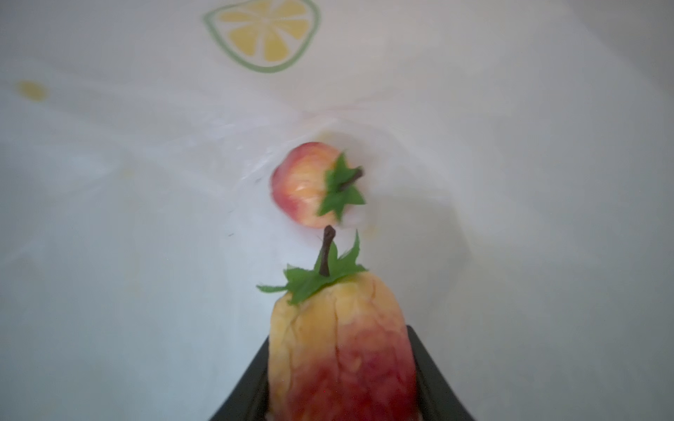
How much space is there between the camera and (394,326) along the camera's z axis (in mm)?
70

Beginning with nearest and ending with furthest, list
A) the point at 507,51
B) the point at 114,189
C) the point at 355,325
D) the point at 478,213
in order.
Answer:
the point at 355,325 → the point at 478,213 → the point at 507,51 → the point at 114,189

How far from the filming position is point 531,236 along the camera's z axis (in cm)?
14.2

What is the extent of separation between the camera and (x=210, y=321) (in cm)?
17.7

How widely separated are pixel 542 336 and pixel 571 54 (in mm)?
188

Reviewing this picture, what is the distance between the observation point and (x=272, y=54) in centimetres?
26.5

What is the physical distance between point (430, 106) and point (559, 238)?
0.120m

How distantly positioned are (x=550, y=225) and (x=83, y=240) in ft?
1.360

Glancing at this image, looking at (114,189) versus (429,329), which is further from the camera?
(114,189)

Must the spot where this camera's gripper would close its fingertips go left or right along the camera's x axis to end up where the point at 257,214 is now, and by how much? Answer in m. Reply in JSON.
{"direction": "left", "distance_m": 0.071}

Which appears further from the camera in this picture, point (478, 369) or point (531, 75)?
point (531, 75)

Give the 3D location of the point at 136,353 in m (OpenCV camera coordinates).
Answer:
(-0.165, 0.110, 0.187)

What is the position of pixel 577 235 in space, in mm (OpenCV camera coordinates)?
(135, 17, 137)

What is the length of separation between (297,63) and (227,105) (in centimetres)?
8.7

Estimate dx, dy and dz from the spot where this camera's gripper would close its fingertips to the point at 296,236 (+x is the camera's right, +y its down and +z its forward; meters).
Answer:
(-0.035, -0.027, 0.086)

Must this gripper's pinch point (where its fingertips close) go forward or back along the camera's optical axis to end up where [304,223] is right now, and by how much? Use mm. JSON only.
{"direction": "forward", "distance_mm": 64}

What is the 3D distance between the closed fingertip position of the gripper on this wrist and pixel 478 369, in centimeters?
8.8

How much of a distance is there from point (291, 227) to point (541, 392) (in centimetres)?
17.1

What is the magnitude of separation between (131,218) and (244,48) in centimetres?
21.7

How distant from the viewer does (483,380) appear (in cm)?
12.6

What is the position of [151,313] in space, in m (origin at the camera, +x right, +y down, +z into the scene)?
(-0.160, 0.085, 0.195)

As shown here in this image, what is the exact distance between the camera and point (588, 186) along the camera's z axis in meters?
0.143

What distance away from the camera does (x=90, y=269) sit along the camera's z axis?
0.761ft

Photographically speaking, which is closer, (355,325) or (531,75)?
(355,325)

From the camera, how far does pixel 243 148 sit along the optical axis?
227mm

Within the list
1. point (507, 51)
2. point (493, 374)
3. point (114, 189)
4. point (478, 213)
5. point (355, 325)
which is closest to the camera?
point (355, 325)

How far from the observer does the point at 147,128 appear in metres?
0.283
